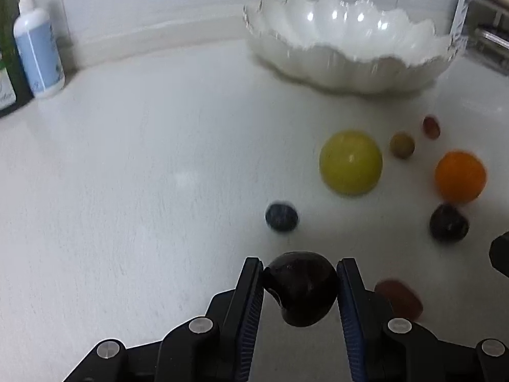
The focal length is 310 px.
> To tow the yellow fruit at column 349, row 156 closer to the centre of the photo, which side of it should the rope be tied to, left or right?
left
> Suppose you tipped the photo onto its side so its top edge faced right. Which of the blueberry at column 281, row 217 or the yellow fruit at column 349, row 156 would sit nearer the right edge?
the yellow fruit
> If your eyes travel up the frame, which of the yellow fruit at column 349, row 156 or the blueberry at column 281, row 217 is the final one they meet?
the yellow fruit
